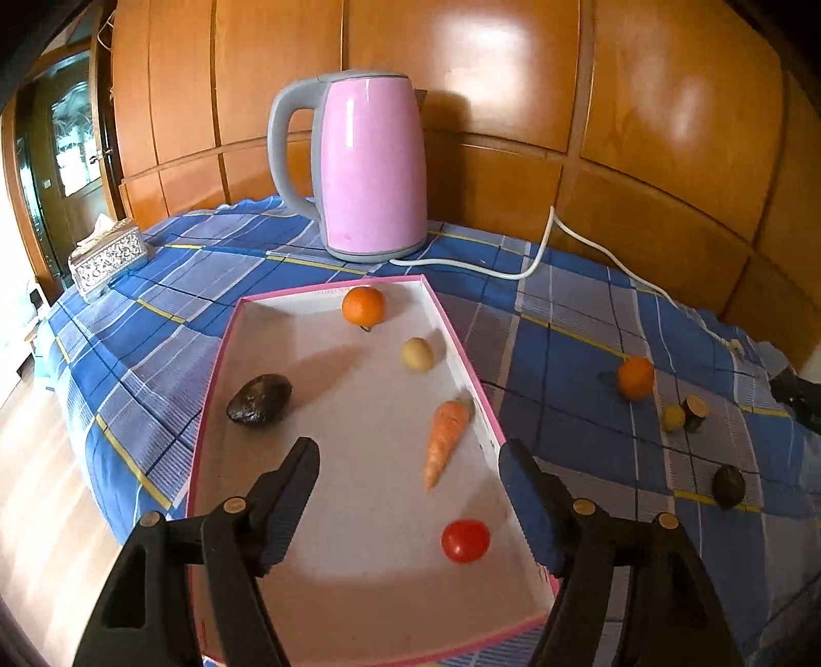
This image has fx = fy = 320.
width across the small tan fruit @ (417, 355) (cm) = 2.4
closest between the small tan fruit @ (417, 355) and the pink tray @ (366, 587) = pink tray
